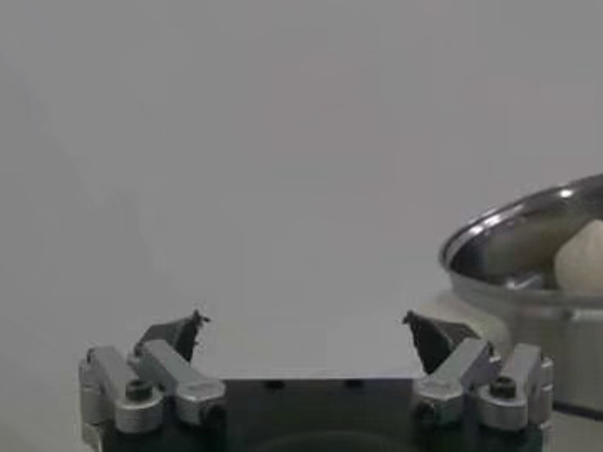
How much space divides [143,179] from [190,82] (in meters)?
0.13

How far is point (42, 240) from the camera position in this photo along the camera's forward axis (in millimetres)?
653

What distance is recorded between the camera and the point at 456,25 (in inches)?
27.27

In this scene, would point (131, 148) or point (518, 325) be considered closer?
point (518, 325)

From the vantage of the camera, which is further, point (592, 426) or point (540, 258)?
point (540, 258)

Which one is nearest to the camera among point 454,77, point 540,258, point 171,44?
point 540,258

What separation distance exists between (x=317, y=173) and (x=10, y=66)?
384 mm

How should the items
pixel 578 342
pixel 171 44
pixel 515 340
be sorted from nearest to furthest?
pixel 578 342
pixel 515 340
pixel 171 44

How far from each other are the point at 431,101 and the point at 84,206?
1.485 ft

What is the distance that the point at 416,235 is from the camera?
736mm

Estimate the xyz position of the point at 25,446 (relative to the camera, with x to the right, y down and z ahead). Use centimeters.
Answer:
(-35.3, 28.1, 69.9)

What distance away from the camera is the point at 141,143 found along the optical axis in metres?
0.65

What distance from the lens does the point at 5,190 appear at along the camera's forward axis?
634 millimetres

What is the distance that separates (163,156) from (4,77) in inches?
7.95

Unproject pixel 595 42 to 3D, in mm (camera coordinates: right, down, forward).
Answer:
(386, -241, 727)

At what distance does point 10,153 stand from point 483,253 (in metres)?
0.53

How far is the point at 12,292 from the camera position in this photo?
2.160 ft

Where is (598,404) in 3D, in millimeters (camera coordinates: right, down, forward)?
(155, 93, 299)

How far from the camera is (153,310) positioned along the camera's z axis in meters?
0.69

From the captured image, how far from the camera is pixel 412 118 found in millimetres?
706

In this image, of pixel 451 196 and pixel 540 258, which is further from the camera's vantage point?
pixel 451 196

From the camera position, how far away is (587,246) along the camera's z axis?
442 millimetres

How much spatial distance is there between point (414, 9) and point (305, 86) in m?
0.17
